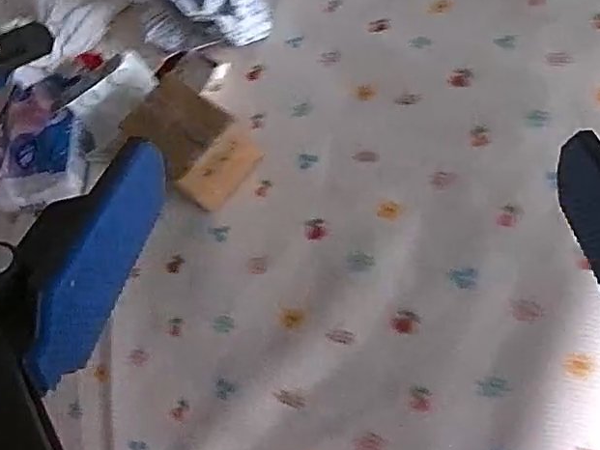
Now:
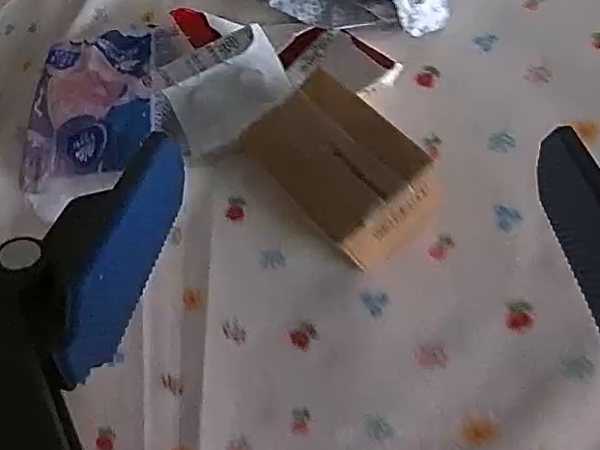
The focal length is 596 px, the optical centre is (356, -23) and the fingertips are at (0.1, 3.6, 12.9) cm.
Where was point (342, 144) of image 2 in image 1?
[181, 121]
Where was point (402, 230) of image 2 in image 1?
[231, 176]
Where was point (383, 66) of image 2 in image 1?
[218, 69]
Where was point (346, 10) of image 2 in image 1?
[199, 36]
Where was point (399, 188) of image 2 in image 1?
[213, 141]
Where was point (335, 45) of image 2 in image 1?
[191, 62]
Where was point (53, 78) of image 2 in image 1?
[11, 108]
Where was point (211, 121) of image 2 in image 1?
[109, 125]
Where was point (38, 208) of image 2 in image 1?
out of view
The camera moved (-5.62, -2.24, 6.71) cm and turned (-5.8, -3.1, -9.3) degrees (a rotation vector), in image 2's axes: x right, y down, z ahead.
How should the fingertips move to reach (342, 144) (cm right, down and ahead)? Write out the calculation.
Match in image 1: (181, 121)
Lens distortion: too large to triangulate
Depth ≈ 14.7 cm
Right of the camera = (x − centre x) × depth / focal length = (342 − 356) × 14.7 / 596 = -0.3 cm
Down from the camera = (y − centre y) × depth / focal length = (144 − (-23)) × 14.7 / 596 = 4.1 cm
From the fingertips = (right, down, depth) − fingertips = (-0.3, 4.1, 14.7) − (0.1, 3.6, 12.9) = (-0.4, 0.5, 1.8) cm
Is that point where the fingertips would close? no
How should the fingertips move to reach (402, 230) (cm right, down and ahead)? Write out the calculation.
Match in image 1: (231, 176)
Lens distortion: too large to triangulate
Depth ≈ 14.3 cm
Right of the camera ≈ 1.2 cm
Down from the camera ≈ 6.5 cm
From the fingertips = (right, down, depth) − fingertips = (1.2, 6.5, 14.3) − (0.1, 3.6, 12.9) = (1.1, 2.9, 1.4) cm
Is that point where the fingertips would close? no
